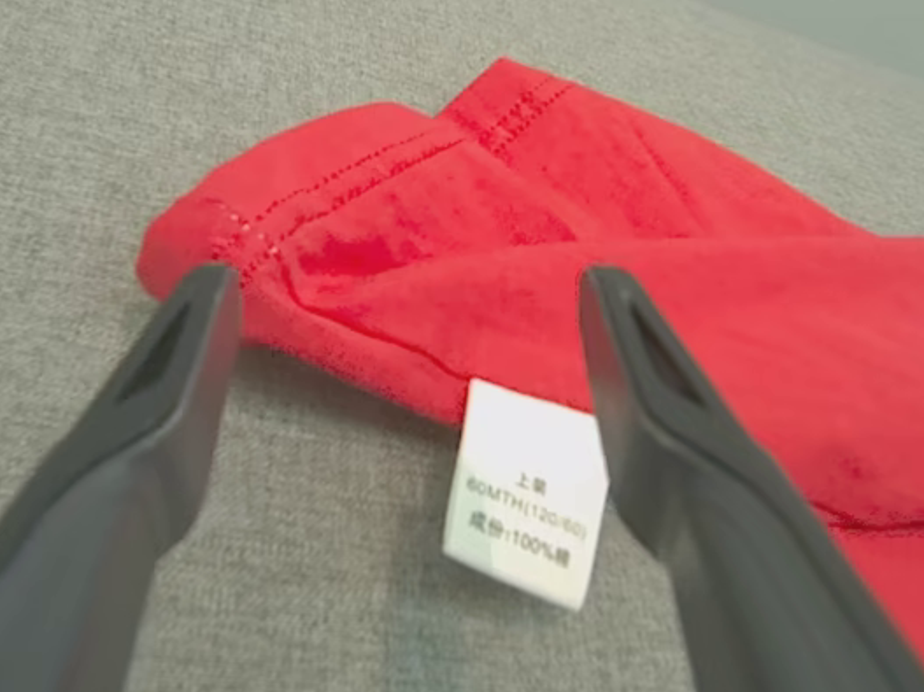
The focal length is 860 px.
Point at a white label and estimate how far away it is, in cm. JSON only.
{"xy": [530, 454], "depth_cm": 13.0}
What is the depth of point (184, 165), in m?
0.165
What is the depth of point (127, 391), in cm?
8.3
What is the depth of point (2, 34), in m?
0.174
